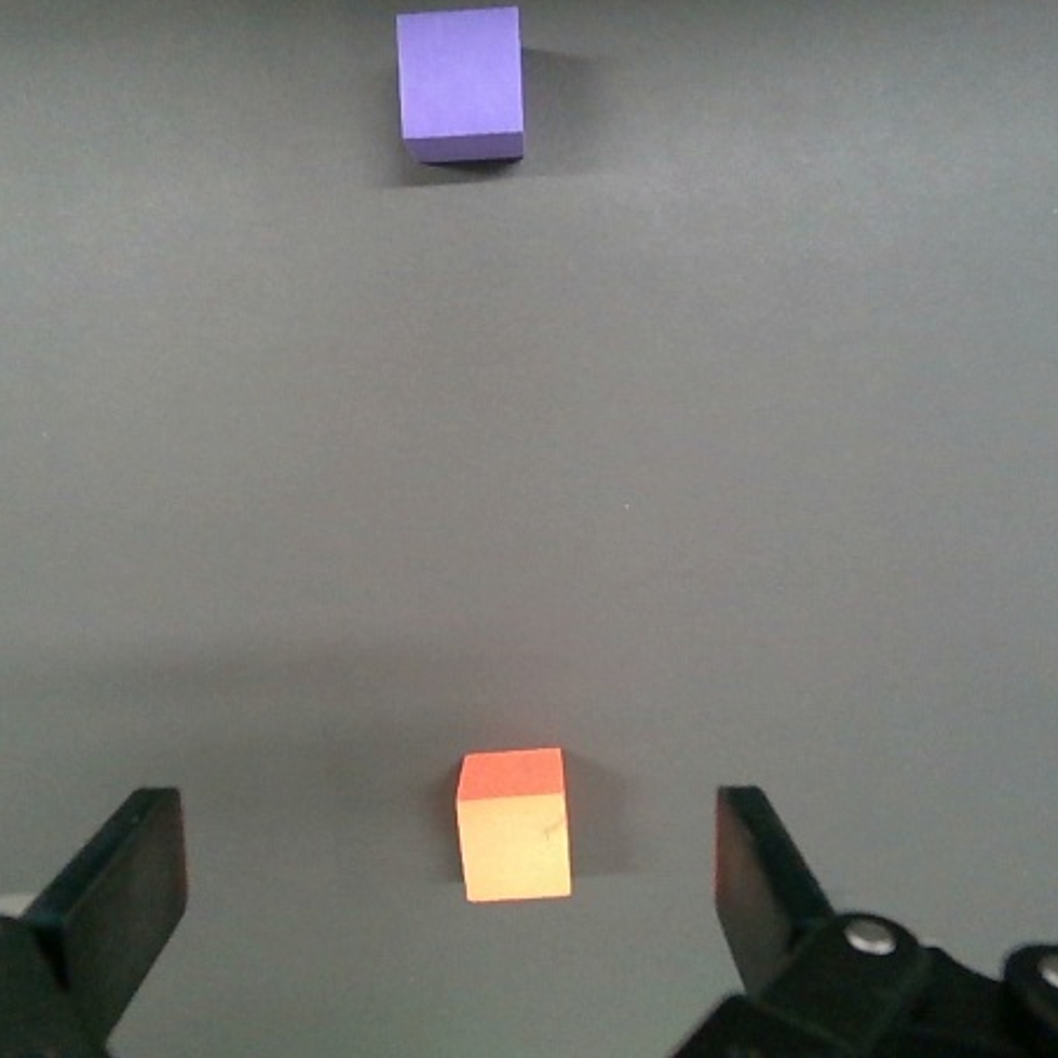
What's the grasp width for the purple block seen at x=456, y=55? 6.1 cm
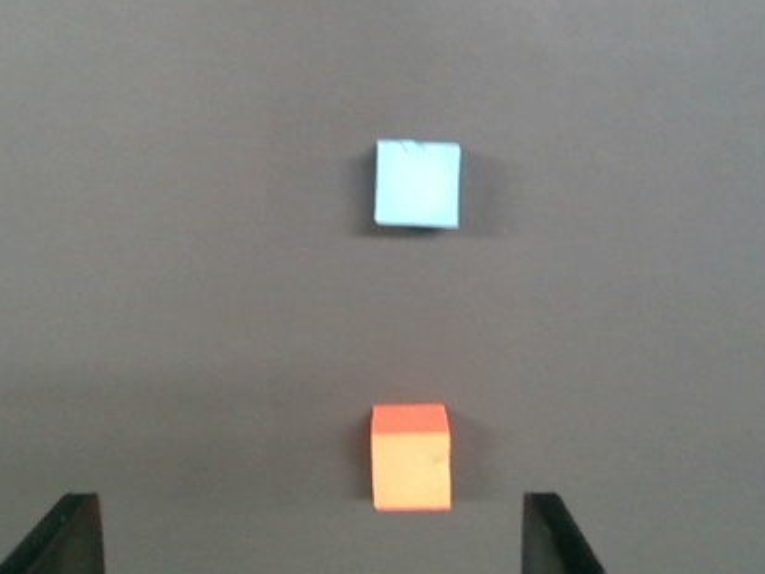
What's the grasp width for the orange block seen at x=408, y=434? 5.9 cm
